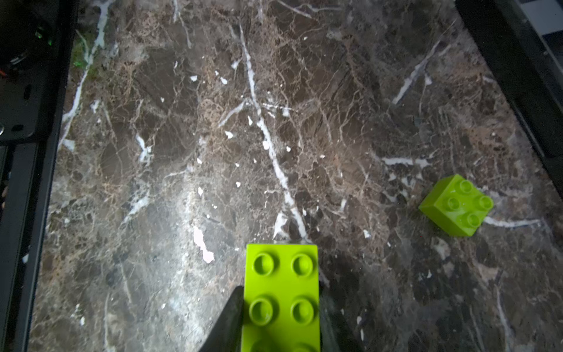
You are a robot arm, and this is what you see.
Camera-to-lime brick at (280, 320) range? Tell me briefly.
The depth is 3.0 in.
